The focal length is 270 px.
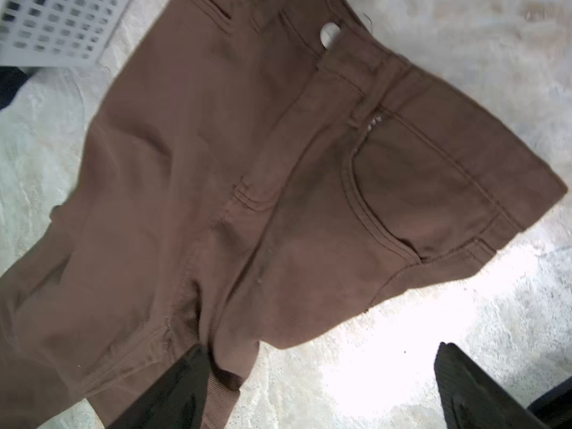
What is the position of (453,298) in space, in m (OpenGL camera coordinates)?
(0.133, -0.062, -0.200)

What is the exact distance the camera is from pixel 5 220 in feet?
1.491

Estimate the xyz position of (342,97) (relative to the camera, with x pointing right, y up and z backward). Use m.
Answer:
(0.045, 0.084, -0.199)

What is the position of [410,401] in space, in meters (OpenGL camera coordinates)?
(0.109, -0.152, -0.226)

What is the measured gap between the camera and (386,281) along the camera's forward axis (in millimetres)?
186

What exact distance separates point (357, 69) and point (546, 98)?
0.129 meters

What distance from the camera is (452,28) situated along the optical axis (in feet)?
0.573

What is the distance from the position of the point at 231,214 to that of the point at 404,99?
0.558ft

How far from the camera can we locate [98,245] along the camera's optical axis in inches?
12.70

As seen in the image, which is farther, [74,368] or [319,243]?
[74,368]

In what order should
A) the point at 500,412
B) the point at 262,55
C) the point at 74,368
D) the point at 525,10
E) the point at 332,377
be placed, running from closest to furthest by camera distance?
the point at 500,412 < the point at 525,10 < the point at 262,55 < the point at 332,377 < the point at 74,368

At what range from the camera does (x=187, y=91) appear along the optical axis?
25.7cm

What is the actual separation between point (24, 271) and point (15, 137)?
0.581 feet

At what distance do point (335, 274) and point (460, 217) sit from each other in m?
0.087

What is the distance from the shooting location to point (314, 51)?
21.0 cm

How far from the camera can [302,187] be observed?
0.200 meters

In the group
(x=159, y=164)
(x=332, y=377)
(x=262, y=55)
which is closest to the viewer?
(x=262, y=55)

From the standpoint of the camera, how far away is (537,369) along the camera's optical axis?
0.180m

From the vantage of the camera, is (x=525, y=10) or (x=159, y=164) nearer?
(x=525, y=10)

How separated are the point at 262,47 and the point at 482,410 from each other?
254 millimetres

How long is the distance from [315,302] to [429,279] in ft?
0.265

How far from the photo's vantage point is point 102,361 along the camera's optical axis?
372 mm

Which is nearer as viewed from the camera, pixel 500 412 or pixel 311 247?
pixel 500 412
